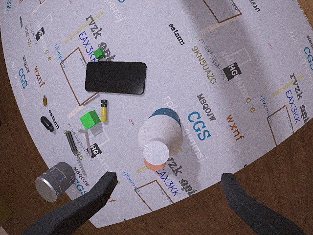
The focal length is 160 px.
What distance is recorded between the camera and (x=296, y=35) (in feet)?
0.921

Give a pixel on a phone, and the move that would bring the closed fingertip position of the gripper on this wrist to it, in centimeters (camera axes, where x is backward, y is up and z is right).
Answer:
(115,76), offset (-23.9, 13.4, -9.9)

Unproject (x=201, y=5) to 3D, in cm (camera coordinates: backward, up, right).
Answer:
(-30.5, 26.4, 9.7)

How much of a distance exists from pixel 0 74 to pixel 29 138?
2.758 ft

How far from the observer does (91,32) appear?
13.54 inches

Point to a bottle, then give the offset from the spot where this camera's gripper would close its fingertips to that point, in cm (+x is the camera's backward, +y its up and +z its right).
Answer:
(163, 131), offset (-9.9, 2.7, 0.1)

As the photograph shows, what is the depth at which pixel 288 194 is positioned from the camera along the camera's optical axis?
41.43 inches

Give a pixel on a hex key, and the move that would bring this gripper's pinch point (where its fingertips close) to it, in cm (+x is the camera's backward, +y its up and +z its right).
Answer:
(86, 139), offset (-27.5, -1.1, -18.5)

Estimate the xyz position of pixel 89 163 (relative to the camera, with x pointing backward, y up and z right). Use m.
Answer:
(-0.402, -0.122, -0.184)

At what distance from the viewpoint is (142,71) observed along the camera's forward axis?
0.339 metres

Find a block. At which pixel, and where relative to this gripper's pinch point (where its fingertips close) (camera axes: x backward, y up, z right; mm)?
[90, 119], offset (-238, 40, -158)

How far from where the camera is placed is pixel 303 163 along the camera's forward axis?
38.93 inches

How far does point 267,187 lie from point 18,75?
1712 millimetres

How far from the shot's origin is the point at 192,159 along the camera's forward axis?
369mm

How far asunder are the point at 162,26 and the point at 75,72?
0.237 meters

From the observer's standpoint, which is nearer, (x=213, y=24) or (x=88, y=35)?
(x=213, y=24)

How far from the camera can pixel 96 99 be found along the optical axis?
370 mm

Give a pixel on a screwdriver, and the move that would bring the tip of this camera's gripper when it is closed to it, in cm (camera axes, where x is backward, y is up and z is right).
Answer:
(73, 148), offset (-27.7, -3.5, -22.8)

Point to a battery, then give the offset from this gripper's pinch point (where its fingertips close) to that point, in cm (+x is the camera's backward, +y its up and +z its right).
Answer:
(103, 110), offset (-24.9, 5.9, -12.8)

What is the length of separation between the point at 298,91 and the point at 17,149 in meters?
2.164

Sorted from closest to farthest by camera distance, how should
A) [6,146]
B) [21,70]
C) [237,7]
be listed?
[237,7], [21,70], [6,146]

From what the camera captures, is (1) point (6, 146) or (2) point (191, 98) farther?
(1) point (6, 146)

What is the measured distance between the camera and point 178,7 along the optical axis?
0.312 m
